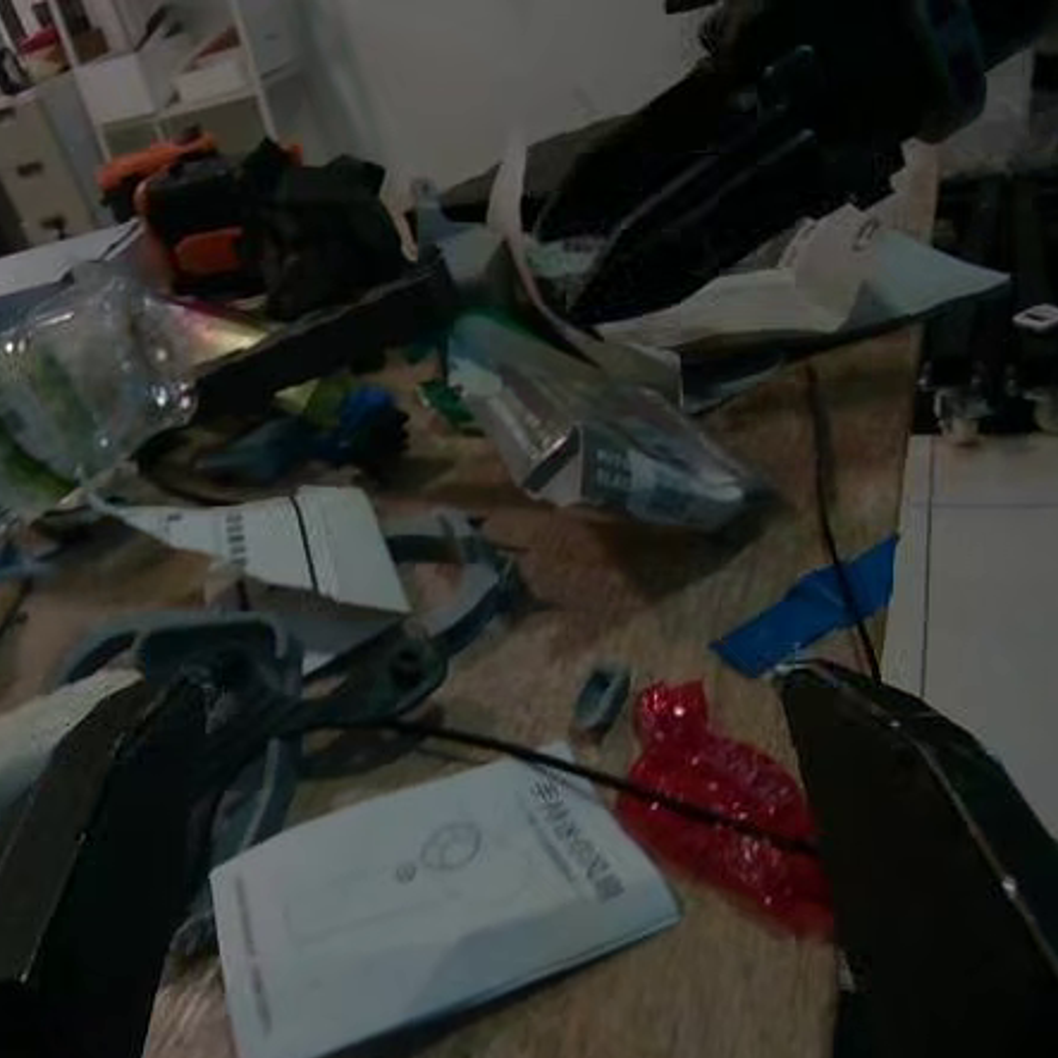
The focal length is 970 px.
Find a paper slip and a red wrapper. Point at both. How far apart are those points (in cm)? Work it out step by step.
Paper slip: at (435, 901), depth: about 19.7 cm
Red wrapper: at (722, 786), depth: about 20.8 cm
Difference across the image: about 6.5 cm
Depth difference = 20.8 - 19.7 = 1.1 cm
Total distance = sqrt(difference across the image^2 + depth difference^2) = sqrt(6.5^2 + 1.1^2) = 6.6 cm
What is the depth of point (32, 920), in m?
0.07
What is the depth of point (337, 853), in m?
0.21
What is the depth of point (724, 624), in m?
0.25
